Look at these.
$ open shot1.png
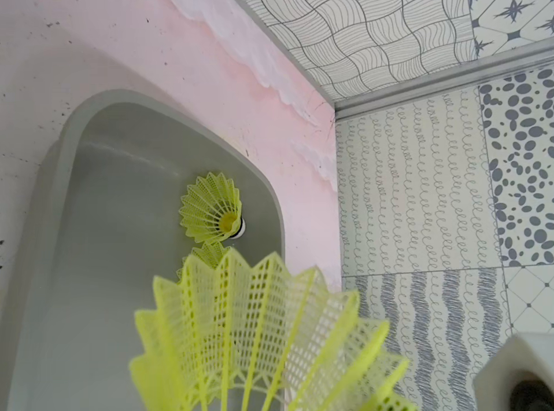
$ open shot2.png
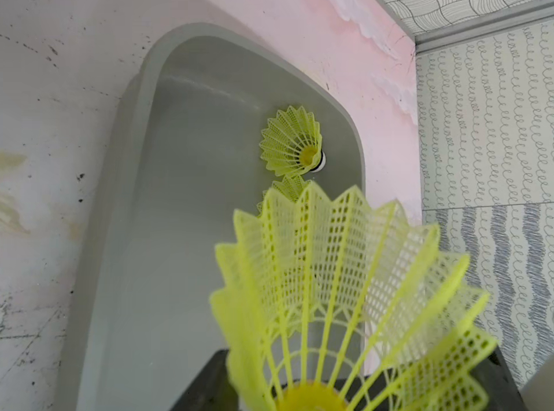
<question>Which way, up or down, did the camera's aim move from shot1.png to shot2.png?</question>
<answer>Down.</answer>
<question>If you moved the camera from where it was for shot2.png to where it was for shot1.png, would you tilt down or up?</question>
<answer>Up.</answer>
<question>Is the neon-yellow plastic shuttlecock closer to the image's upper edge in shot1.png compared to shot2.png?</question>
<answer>No.</answer>
